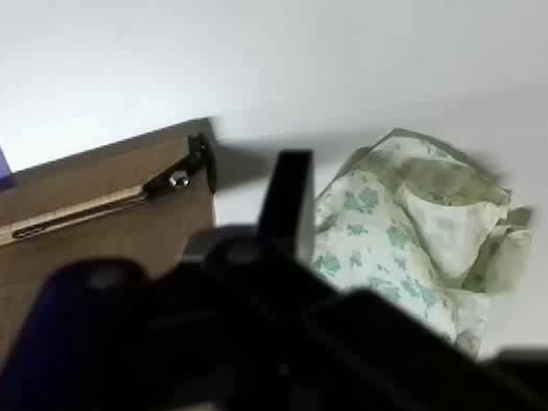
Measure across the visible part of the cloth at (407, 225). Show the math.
Real size ≈ 15.0 cm
Edges: (329, 186), (517, 280)
Size in the image = √((517 - 329)² + (280 - 186)²) = 210 px
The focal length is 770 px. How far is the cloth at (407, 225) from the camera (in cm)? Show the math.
Depth = focal length · real size / size in the image = 770 · 15.0 / 210 = 55.0 cm
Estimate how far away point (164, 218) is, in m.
0.482
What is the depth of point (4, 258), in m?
0.480
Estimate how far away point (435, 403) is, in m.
0.079
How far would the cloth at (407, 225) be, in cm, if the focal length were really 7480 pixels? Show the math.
Depth = focal length · real size / size in the image = 7480 · 15.0 / 210 = 534.3 cm
